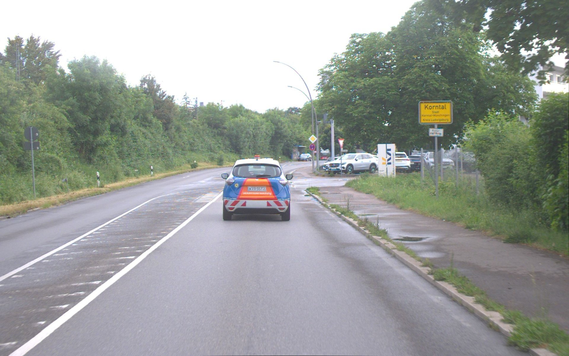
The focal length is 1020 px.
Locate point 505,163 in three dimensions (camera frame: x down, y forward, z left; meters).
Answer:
(-0.27, 24.25, -5.33)

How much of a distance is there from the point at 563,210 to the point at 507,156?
4746 millimetres

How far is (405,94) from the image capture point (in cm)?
5464

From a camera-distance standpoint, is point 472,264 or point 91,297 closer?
point 91,297

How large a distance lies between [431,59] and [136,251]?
43.3 metres

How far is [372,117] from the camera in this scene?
54669 mm

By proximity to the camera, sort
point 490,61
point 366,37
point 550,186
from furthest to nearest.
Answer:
point 366,37 → point 490,61 → point 550,186

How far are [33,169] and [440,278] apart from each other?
144 feet

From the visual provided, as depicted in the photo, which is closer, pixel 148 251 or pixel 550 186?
pixel 148 251

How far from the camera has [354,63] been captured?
5690 cm

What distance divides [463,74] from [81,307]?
45.1m

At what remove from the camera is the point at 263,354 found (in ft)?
26.6

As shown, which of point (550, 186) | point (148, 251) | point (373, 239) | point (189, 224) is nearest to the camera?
point (148, 251)

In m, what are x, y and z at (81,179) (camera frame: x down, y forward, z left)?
(0.30, 56.07, 11.14)

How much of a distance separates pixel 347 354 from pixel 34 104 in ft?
189

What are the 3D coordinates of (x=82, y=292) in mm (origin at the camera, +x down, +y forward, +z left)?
(1355, 11772, 2318)

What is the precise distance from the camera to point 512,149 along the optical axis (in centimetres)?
2444

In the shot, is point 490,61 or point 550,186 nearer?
point 550,186

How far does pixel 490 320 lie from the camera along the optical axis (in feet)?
31.7

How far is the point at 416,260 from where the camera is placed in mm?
15045

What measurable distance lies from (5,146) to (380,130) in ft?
72.1

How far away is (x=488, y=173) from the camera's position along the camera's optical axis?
26799mm

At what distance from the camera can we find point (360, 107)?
2147 inches
